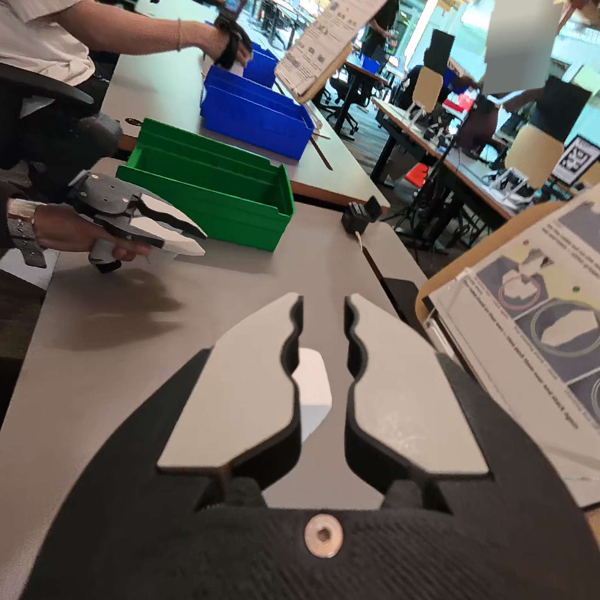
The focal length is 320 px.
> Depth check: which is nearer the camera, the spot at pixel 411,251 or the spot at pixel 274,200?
spot at pixel 274,200
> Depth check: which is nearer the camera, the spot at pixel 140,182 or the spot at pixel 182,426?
spot at pixel 182,426
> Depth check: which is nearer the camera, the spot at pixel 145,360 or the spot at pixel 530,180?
spot at pixel 145,360
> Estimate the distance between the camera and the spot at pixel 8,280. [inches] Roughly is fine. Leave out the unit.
48
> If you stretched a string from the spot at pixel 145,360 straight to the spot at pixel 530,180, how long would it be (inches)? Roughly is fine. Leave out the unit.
84
